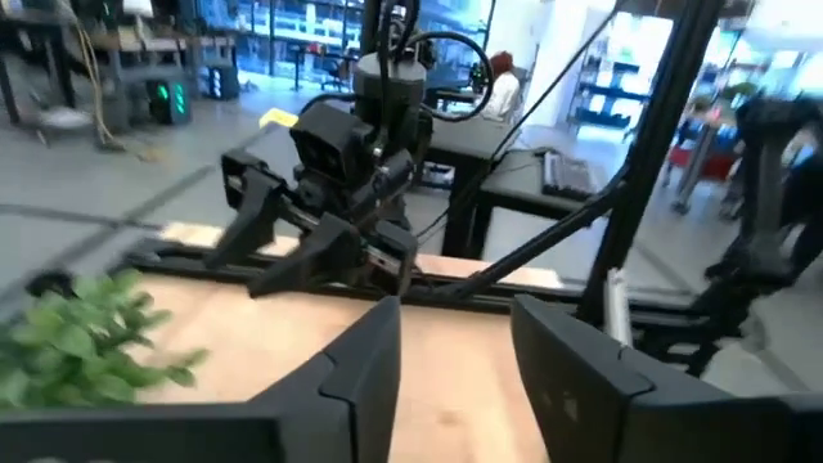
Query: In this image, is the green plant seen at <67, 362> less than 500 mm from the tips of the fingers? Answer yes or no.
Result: Yes.
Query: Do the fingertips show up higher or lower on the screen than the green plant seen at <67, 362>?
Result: Higher.
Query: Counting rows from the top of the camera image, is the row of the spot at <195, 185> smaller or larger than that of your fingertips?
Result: Smaller.
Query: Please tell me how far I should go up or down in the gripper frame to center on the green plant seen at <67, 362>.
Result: 128 mm down.
